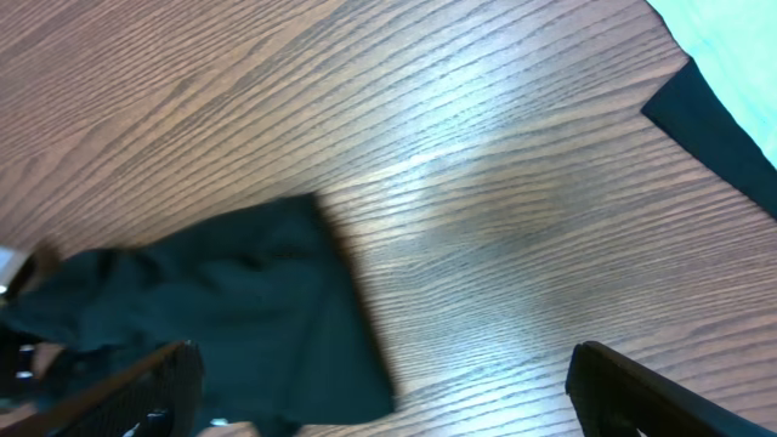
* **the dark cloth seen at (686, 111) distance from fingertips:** 245 mm
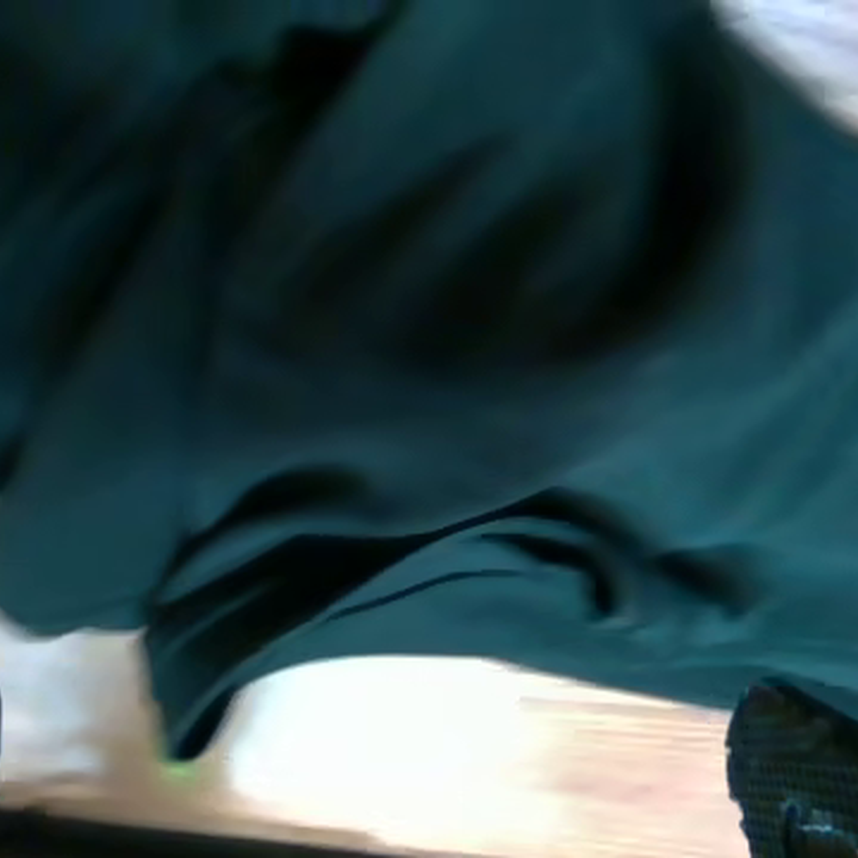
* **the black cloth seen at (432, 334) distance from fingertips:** 90 mm
